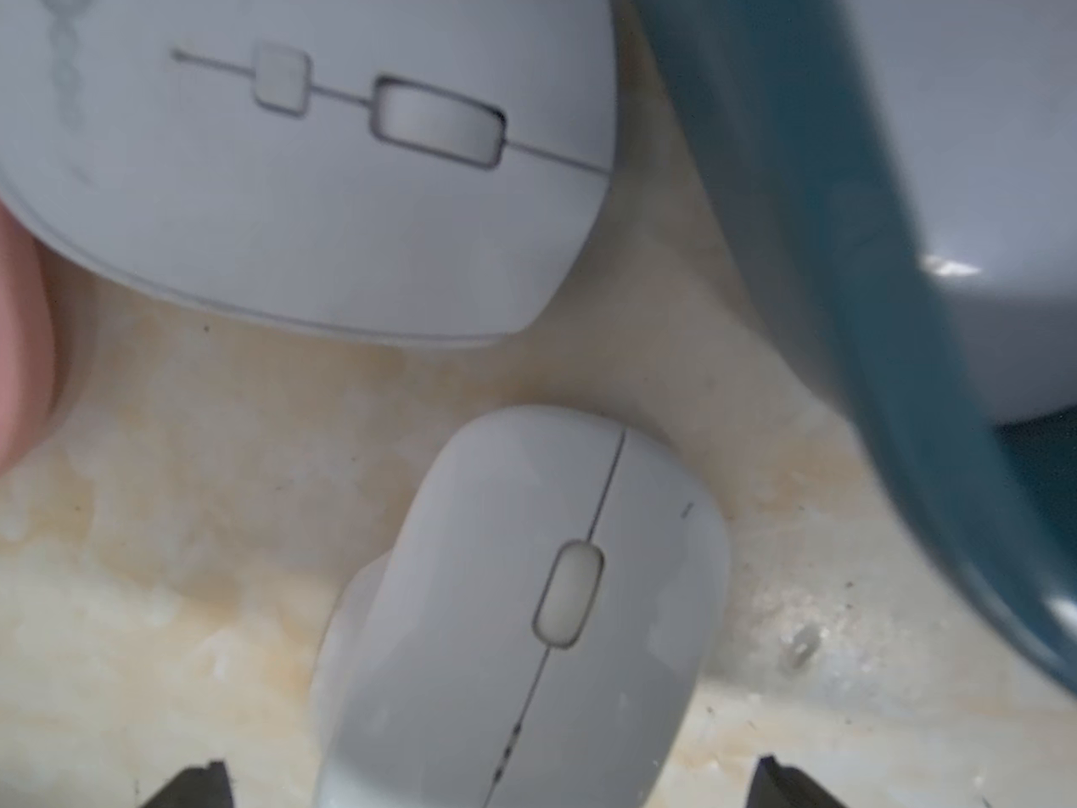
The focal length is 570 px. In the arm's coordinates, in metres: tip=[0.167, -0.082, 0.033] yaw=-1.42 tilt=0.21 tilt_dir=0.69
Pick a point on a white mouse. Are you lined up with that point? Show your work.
White mouse: pixel (517, 642)
Going straight down, the gripper lands at: (467, 777)
Error right in the image ≈ 0.008 m
Error up in the image ≈ 0.024 m
Image right, in the arm's axes = (cos(yaw), sin(yaw)) = (cos(-1.42), sin(-1.42)) = (0.150, -0.989)
Image up, in the arm's axes = (-sin(yaw), cos(yaw)) = (0.989, 0.150)
Move = error right × image right + error up × image up = 0.008 × (0.150, -0.989) + 0.024 × (0.989, 0.150) = (0.025, -0.004) m
Target = tip + move = (0.167, -0.082) + (0.025, -0.004) = (0.192, -0.086) m
Distance to move = √(0.025² + (-0.004)²) = 0.025 m
Lined up (within 0.02 m)? 0.025 ≥ 0.02, so no
